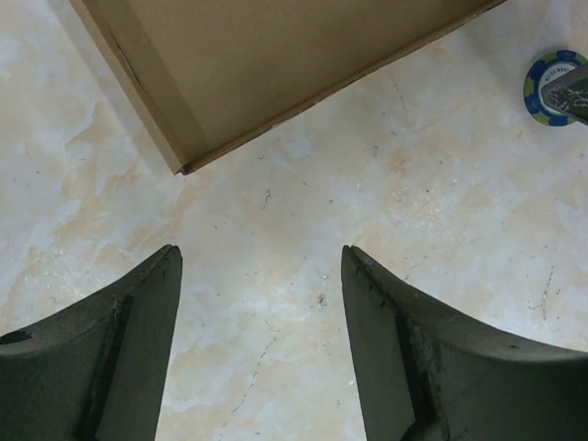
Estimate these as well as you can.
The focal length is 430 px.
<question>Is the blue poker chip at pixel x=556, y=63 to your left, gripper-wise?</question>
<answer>No.</answer>
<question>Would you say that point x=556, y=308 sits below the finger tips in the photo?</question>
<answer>Yes.</answer>
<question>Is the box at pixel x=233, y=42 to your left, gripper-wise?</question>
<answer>Yes.</answer>
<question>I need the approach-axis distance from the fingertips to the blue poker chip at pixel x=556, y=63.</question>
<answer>Roughly 12.0cm.</answer>
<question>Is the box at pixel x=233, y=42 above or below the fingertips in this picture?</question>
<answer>Above.</answer>
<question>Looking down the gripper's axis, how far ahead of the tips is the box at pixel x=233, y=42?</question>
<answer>Roughly 11.3cm.</answer>
